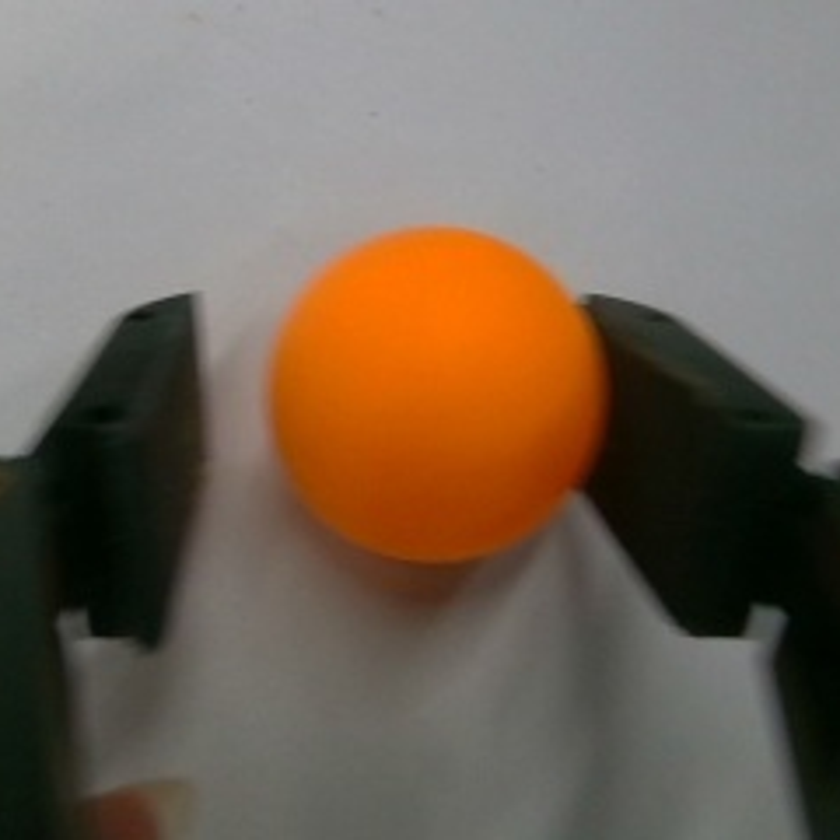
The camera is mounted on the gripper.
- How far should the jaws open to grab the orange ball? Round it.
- That'd be about 4 centimeters.
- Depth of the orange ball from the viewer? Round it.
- I'd estimate 8 centimeters.
